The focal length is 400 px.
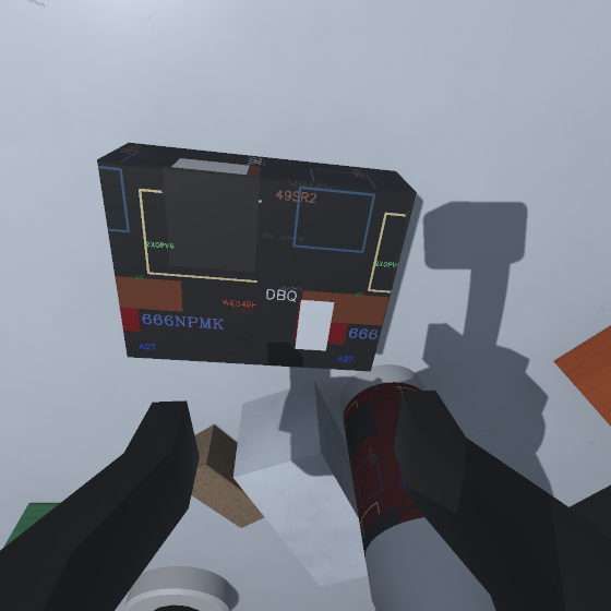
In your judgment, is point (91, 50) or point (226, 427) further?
point (226, 427)

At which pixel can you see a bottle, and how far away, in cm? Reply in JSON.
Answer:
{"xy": [386, 512], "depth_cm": 16.3}

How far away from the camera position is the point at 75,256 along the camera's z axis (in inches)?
7.45

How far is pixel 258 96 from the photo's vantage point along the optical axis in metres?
0.157

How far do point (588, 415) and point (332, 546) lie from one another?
0.606 ft

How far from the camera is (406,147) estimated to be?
0.169m

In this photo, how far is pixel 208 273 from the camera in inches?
6.26

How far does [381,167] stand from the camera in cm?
17.3

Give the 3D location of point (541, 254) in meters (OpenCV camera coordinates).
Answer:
(0.117, -0.025, 0.199)

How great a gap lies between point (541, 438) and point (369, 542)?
172 millimetres

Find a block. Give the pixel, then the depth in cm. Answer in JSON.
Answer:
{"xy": [302, 480], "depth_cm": 20.4}

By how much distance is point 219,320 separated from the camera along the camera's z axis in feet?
0.560

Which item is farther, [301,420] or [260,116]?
[301,420]

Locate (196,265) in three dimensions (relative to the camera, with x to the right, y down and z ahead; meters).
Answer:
(-0.043, -0.016, 0.157)

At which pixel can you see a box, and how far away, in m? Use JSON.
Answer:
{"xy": [252, 255], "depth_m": 0.156}

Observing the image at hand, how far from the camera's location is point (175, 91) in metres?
0.155

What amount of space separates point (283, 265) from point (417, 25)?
10.1 cm

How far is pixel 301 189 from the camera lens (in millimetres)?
143

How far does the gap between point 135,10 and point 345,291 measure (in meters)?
0.127

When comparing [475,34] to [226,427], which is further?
[226,427]
